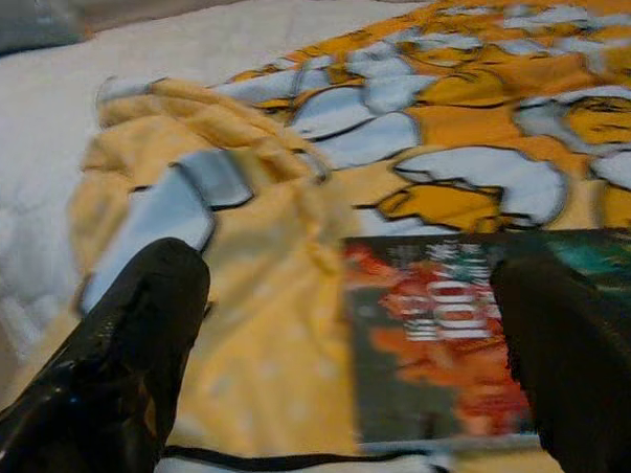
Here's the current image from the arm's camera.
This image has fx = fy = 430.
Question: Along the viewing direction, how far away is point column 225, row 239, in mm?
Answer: About 280 millimetres

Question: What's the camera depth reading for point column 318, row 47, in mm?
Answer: About 782 millimetres

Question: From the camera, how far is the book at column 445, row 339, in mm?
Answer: About 237 millimetres

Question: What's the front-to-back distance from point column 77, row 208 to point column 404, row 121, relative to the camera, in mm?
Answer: About 122 millimetres

